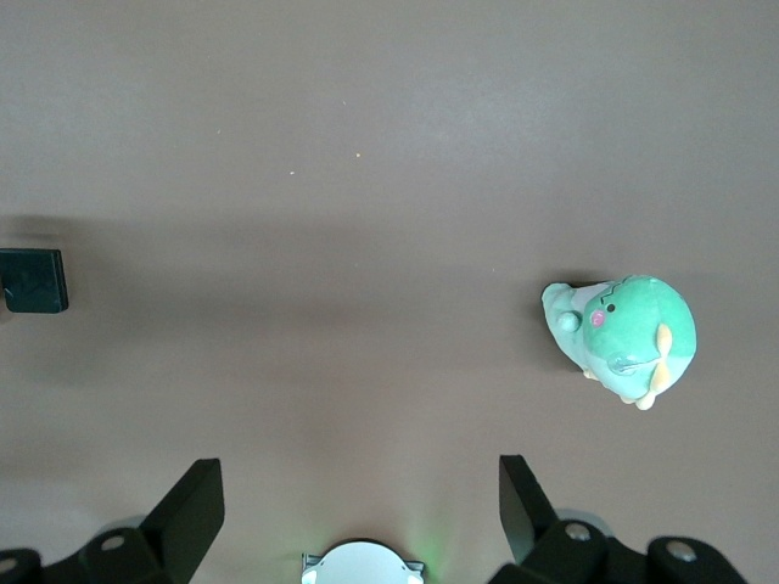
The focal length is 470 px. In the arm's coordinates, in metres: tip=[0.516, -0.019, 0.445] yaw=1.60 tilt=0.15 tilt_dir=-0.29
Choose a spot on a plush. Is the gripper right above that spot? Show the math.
Plush: pixel (626, 331)
Spot straight below the gripper: (396, 251)
Offset right in the image ≈ 0.222 m
Offset up in the image ≈ -0.049 m
Image right, in the arm's axes = (cos(yaw), sin(yaw)) = (cos(1.60), sin(1.60)) = (-0.029, 1.000)
Image up, in the arm's axes = (-sin(yaw), cos(yaw)) = (-1.000, -0.029)
Move = offset right · image right + offset up · image up = 0.222 · (-0.029, 1.000) + (-0.049) · (-1.000, -0.029) = (0.043, 0.223) m
Target = tip + move = (0.516, -0.019) + (0.043, 0.223) = (0.559, 0.204) m
Distance to move = √(0.043² + 0.223²) = 0.227 m
Lined up (within 0.02 m)? 0.227 ≥ 0.02, so no
